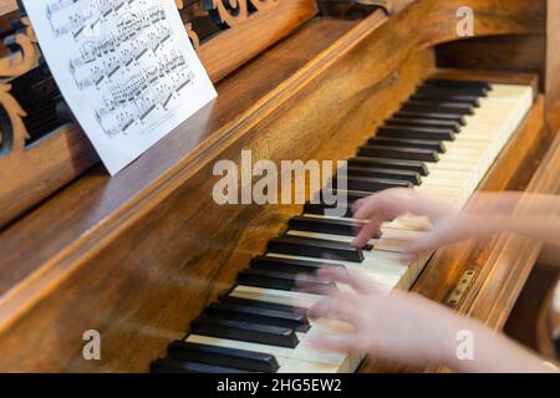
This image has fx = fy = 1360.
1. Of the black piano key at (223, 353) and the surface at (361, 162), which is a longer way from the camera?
The more distant is the surface at (361, 162).
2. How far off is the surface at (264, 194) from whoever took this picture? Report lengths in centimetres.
Estimated at 120.5 cm.
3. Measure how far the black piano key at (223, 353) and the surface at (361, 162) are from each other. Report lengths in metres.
I get 0.346 m.
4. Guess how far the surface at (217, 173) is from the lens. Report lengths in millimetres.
I'd estimate 1120 mm.
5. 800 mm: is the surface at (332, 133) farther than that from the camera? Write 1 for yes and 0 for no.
1
